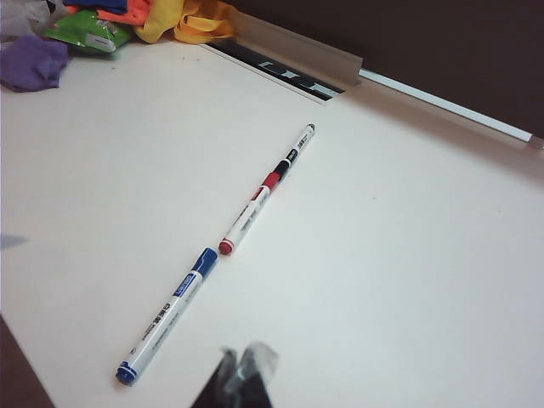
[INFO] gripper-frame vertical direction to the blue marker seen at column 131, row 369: down
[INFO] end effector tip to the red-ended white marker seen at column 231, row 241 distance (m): 0.323
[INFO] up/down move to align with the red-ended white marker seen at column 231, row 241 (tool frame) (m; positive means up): -0.172
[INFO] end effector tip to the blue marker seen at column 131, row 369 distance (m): 0.257
